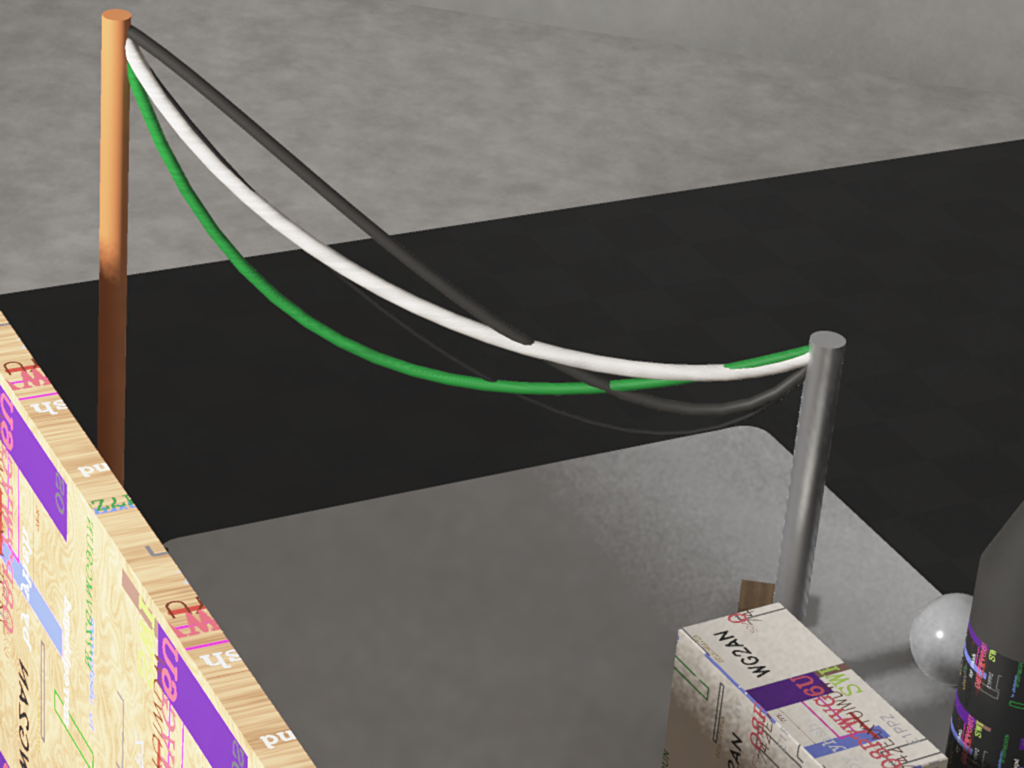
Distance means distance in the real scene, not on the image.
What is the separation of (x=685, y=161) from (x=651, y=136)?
91 mm

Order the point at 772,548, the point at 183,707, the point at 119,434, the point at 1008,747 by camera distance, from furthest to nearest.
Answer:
the point at 772,548
the point at 119,434
the point at 1008,747
the point at 183,707

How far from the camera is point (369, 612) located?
1920 millimetres

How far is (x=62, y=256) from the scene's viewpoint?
408.7 cm

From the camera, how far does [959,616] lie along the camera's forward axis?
73.54 inches

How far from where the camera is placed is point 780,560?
1828mm

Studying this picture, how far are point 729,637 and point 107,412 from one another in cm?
39.7

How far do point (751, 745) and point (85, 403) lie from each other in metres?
0.623

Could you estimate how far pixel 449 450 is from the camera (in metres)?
2.103

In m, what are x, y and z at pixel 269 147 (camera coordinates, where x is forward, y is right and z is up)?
(1.747, -0.137, 0.134)

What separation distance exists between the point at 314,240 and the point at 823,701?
39.1 centimetres

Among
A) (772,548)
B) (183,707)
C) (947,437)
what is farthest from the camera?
(947,437)

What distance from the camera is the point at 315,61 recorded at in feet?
15.425

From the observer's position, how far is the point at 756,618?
1766 millimetres

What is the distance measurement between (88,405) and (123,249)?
0.347 metres

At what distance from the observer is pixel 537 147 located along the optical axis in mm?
4494

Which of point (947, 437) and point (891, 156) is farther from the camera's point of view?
point (891, 156)

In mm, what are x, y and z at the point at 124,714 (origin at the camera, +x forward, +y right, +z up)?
(1439, -181, -154)

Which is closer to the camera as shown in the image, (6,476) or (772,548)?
(6,476)

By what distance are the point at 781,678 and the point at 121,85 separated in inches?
19.56

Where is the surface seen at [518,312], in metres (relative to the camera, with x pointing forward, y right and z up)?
(2.284, 0.005, 0.053)

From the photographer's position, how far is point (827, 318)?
7.588 ft

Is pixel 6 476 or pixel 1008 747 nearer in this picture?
pixel 6 476
